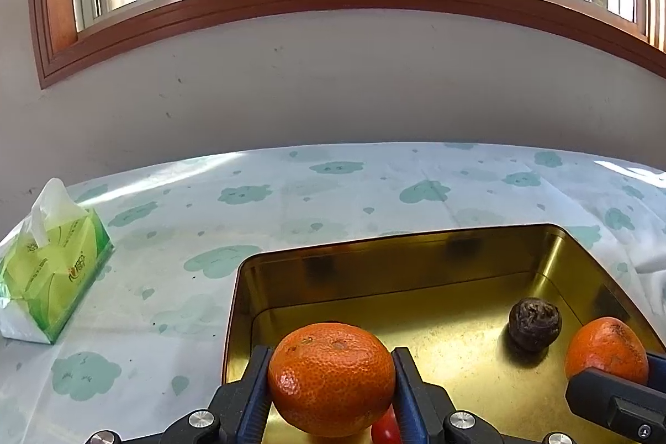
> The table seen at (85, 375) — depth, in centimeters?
approximately 18.9 cm
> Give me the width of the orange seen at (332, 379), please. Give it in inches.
approximately 1.5 in
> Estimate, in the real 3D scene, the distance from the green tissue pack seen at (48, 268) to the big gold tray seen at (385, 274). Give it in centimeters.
approximately 27.6 cm
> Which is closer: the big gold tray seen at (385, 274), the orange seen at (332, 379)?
the orange
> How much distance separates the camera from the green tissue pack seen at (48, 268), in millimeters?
approximately 214 mm
